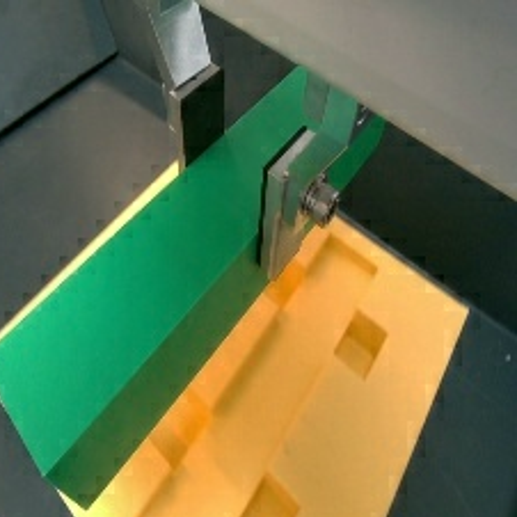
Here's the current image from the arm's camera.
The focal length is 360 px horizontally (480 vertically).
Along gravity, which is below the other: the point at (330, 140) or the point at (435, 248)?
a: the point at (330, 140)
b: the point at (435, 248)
b
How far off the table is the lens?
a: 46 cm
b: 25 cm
b
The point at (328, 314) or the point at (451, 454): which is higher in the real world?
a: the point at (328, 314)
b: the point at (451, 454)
a
